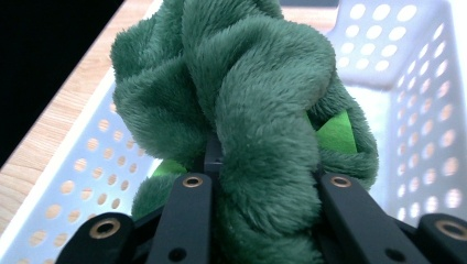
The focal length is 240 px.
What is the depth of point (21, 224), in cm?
12.6
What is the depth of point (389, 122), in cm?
19.2
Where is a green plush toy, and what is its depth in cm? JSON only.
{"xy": [226, 73], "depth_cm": 8.4}
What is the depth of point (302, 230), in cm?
6.8
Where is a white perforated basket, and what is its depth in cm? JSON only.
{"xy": [395, 41], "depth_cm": 17.5}
